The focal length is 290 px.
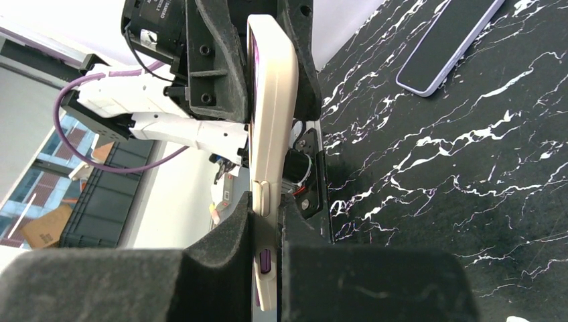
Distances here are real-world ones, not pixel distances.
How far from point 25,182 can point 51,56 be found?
2204mm

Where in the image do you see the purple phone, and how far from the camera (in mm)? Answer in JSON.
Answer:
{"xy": [264, 260], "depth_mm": 117}

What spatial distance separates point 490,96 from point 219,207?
0.78 meters

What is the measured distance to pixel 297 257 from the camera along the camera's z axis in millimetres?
41

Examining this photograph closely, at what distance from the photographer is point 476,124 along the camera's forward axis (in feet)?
1.06

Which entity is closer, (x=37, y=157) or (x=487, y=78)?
(x=487, y=78)

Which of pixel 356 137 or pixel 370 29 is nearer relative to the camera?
pixel 356 137

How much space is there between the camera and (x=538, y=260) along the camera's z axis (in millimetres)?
238

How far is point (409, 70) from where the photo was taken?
426 mm

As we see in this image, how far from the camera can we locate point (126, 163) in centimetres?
230.7

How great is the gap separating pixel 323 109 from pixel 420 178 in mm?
307

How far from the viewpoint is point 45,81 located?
2.70 meters

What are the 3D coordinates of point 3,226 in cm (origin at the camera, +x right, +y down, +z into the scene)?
(-203.5, 45.0, 208.0)

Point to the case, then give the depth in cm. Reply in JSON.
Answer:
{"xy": [271, 121], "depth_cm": 9.4}

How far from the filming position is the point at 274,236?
0.12 meters

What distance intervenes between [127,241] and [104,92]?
1983 millimetres

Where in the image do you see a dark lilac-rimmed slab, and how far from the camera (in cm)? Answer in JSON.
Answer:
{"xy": [449, 43], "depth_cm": 38.1}

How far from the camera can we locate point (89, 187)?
208.3 cm

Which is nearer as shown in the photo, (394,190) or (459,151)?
(459,151)

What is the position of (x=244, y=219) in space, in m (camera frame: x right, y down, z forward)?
(-0.014, 0.020, 0.102)
